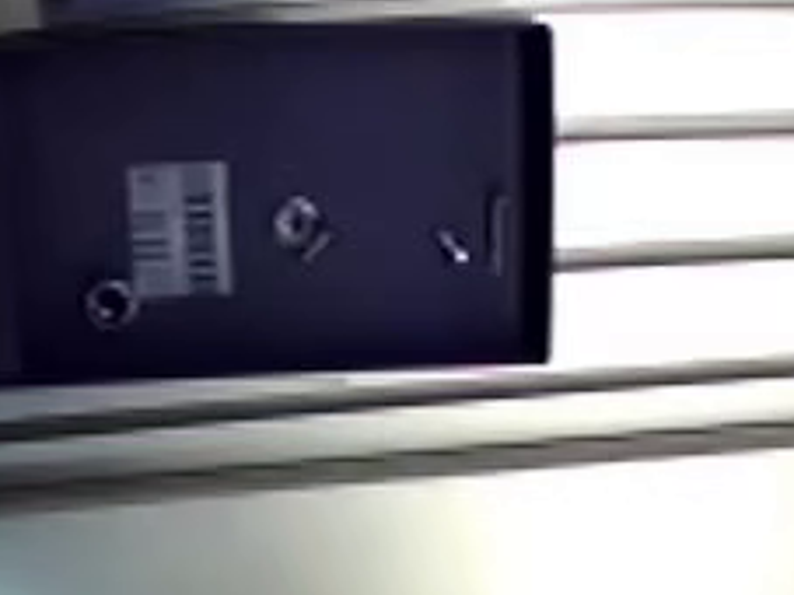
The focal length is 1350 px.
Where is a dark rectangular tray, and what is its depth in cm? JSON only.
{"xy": [379, 127], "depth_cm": 47.3}
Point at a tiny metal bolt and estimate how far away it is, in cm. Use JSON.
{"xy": [295, 225], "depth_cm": 48.7}
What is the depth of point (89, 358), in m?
0.497
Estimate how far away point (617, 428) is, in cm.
53.0
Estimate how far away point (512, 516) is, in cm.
53.2
